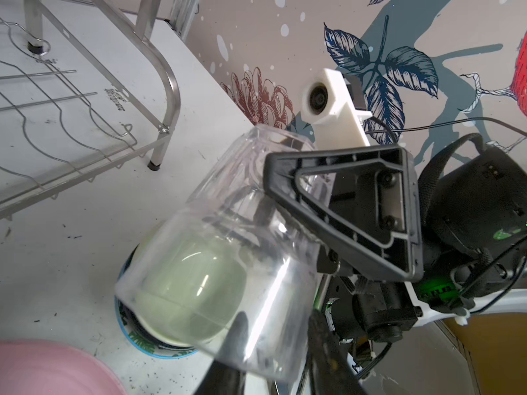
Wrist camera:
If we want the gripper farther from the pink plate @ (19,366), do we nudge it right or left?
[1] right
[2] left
1
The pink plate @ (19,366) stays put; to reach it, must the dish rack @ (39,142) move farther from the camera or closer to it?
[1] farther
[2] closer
2
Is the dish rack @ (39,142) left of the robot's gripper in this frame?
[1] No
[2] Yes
2
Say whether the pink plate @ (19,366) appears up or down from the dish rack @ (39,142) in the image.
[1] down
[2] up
1
